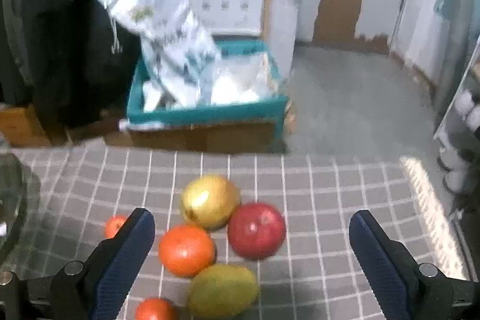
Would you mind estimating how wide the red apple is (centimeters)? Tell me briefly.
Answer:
About 6.9 cm, judging by the image.
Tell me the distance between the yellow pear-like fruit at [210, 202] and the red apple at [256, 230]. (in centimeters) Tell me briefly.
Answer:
Close to 6.3 cm.
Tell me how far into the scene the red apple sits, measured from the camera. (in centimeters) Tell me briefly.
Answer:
Approximately 29.2 cm.
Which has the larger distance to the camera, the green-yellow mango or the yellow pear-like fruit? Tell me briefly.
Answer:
Farther: the yellow pear-like fruit
